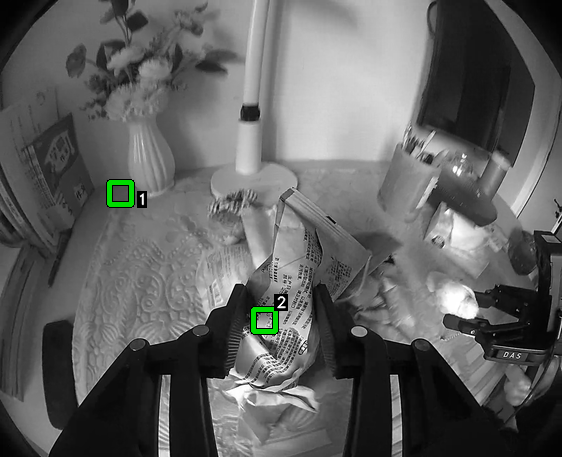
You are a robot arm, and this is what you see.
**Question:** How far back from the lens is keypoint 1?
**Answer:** 36.3 centimetres

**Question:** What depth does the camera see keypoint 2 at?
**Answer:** 11.0 centimetres

